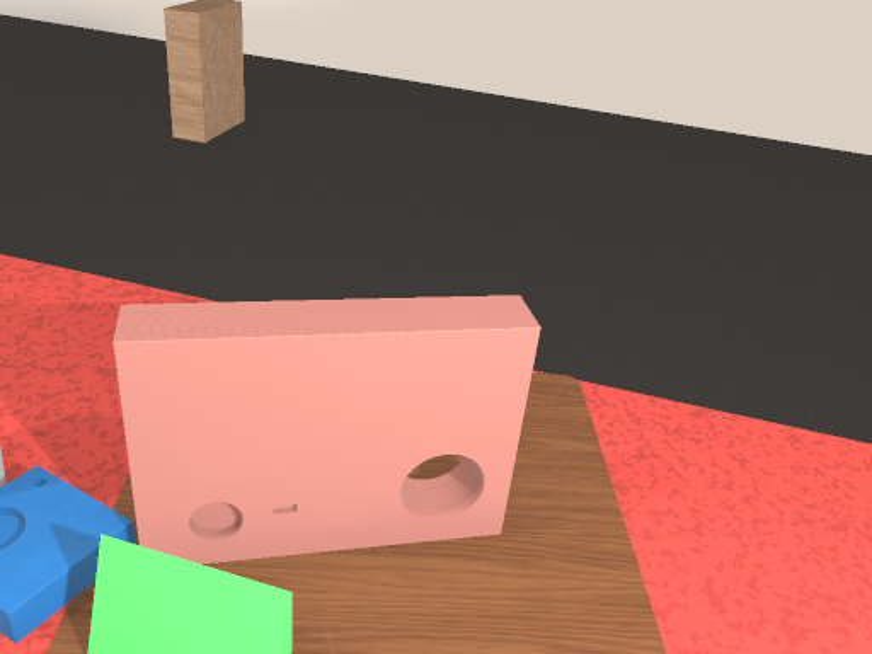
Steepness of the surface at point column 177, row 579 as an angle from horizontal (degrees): 70
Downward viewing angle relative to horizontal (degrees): 30
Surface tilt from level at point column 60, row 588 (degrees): 89
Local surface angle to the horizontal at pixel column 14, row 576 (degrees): 0
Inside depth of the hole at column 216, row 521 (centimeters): 0.8
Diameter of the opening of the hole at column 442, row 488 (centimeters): 5.2
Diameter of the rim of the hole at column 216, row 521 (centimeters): 2.9
